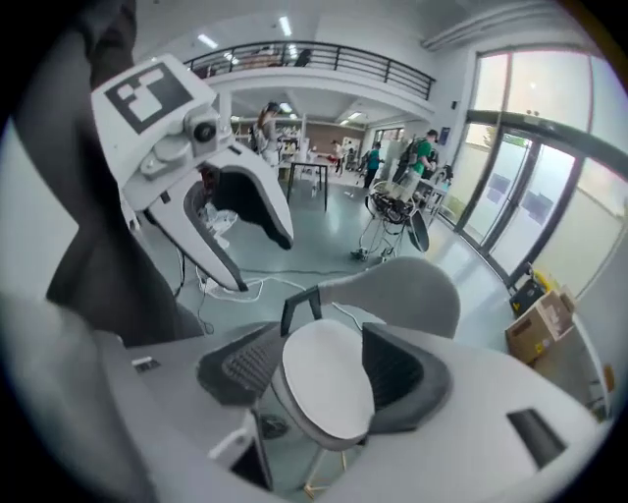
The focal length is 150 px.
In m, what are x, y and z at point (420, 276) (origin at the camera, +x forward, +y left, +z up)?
(0.382, -0.303, -0.082)

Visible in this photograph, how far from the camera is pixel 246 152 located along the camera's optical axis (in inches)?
4.46

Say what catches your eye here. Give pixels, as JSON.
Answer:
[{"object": "cushion", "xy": [329, 388]}]

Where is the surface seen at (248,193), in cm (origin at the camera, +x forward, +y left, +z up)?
(12.9, 6.5, 5.3)

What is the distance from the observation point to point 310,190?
3276mm

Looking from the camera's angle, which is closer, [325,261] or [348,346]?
[348,346]

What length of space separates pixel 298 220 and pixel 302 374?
1925 millimetres

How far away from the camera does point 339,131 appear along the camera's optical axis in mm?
5002

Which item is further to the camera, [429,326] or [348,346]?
[348,346]

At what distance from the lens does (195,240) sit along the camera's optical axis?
8.7 cm

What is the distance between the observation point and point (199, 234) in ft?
0.292

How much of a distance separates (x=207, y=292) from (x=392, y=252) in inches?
71.56

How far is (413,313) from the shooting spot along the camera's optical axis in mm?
394

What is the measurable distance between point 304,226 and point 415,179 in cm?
258.2

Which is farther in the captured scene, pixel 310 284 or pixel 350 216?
pixel 350 216

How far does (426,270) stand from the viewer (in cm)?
37.2

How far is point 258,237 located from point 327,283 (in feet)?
4.752

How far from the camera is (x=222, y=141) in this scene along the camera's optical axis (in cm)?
9.7
